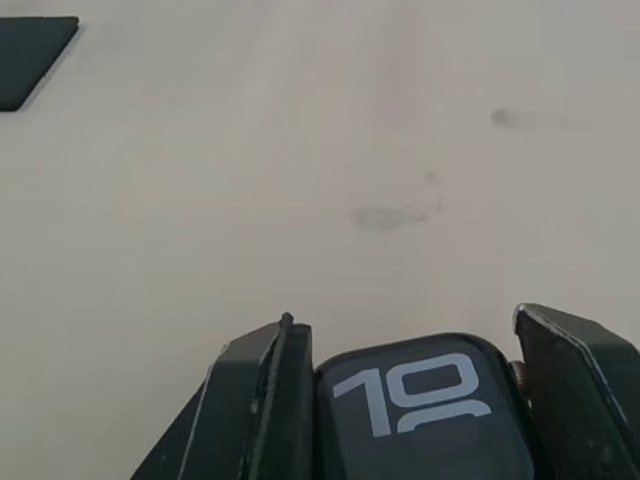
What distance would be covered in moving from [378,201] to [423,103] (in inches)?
1.66

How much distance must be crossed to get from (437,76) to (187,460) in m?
0.147

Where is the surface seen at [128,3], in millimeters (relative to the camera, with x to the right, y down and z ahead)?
(-73, -89, 235)

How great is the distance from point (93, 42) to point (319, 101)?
92 millimetres

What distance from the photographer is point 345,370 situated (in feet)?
0.323

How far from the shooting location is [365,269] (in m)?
0.132

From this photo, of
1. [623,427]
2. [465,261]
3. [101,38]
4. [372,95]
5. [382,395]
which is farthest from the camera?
[101,38]

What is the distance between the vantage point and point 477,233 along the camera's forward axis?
0.136 m

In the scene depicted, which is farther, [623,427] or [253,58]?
[253,58]

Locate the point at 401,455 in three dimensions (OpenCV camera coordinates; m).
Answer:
(0.011, 0.030, 0.084)

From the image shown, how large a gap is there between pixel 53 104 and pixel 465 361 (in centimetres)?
15.3

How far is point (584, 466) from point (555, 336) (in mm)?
20

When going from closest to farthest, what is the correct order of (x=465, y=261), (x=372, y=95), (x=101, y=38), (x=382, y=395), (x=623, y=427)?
(x=623, y=427), (x=382, y=395), (x=465, y=261), (x=372, y=95), (x=101, y=38)

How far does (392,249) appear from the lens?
13.5 cm

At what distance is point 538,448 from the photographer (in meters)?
0.082

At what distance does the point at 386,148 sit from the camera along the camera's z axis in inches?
6.32

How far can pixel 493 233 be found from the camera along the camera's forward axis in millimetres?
136

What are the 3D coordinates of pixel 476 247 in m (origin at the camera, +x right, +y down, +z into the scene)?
(0.034, 0.002, 0.133)

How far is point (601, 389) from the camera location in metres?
0.069

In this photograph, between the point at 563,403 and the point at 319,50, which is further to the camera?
the point at 319,50

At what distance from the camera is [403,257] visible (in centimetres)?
13.3

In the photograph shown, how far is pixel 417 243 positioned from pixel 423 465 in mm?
62

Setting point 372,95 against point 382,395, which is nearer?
point 382,395
